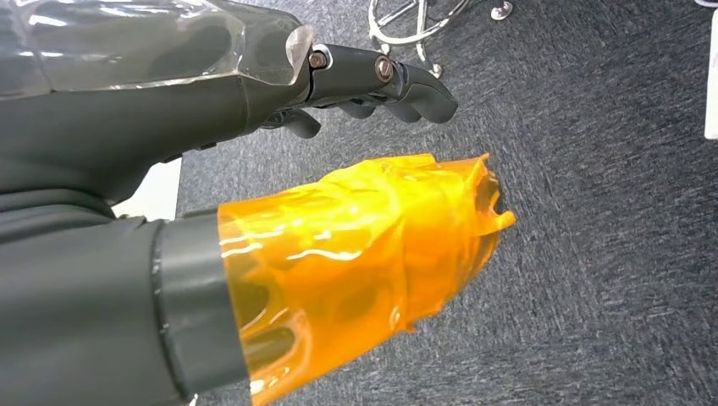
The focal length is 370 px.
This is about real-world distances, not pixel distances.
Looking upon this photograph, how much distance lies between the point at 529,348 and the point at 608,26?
625 millimetres

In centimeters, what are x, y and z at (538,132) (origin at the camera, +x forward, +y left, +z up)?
(72.1, -35.1, 14.7)

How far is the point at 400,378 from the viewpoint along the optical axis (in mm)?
731

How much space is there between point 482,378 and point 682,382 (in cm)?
27.8

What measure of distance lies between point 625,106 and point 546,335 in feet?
1.405

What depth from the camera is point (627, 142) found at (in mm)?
625

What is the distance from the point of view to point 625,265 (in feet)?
1.895

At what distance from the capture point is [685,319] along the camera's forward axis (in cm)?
52.0

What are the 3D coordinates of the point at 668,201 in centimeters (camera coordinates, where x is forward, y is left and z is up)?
(57.0, -48.6, 0.7)

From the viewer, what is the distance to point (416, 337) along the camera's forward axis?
735mm

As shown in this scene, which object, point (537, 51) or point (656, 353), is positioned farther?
point (537, 51)

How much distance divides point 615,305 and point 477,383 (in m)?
0.263

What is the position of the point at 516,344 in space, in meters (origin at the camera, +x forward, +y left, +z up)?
(0.630, -0.270, -0.240)

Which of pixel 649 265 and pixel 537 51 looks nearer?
pixel 649 265

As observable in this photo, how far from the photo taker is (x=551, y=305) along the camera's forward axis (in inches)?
24.37

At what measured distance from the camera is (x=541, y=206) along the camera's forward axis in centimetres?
67.7

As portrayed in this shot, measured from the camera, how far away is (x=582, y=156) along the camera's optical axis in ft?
2.171

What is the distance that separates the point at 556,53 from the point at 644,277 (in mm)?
464

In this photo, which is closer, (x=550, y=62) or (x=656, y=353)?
(x=656, y=353)

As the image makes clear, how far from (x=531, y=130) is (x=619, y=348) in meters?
0.413

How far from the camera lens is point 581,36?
0.722 m
